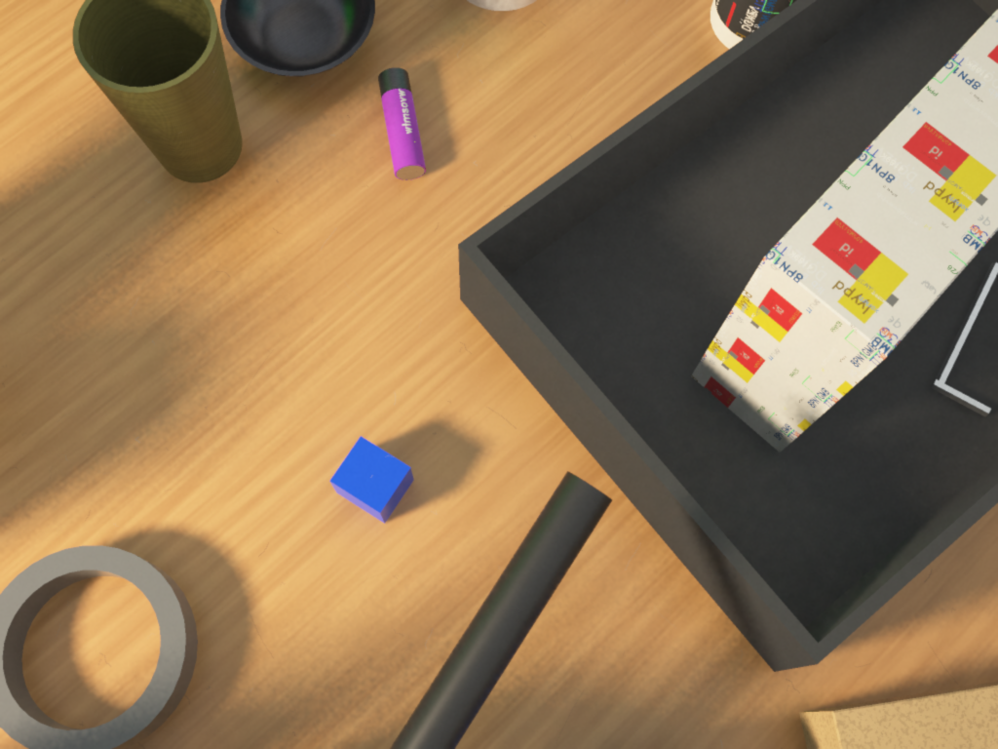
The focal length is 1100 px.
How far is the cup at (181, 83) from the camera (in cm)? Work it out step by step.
Actual size: about 6.1 cm
Edge pixels: (108, 99), (227, 74)
Size in pixels = sqrt((227 - 108)^2 + (99 - 74)^2) = 122 px
Depth = focal length * actual size / size in pixels = 1100 * 6.1 / 122 = 55.0 cm
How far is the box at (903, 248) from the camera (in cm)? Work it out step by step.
Actual size: about 6.2 cm
Edge pixels: (834, 183), (945, 288)
Size in pixels = sqrt((945 - 834)^2 + (288 - 183)^2) = 153 px
Depth = focal length * actual size / size in pixels = 1100 * 6.2 / 153 = 44.6 cm
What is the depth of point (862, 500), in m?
0.585
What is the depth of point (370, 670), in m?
0.557
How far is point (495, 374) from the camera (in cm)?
60.6
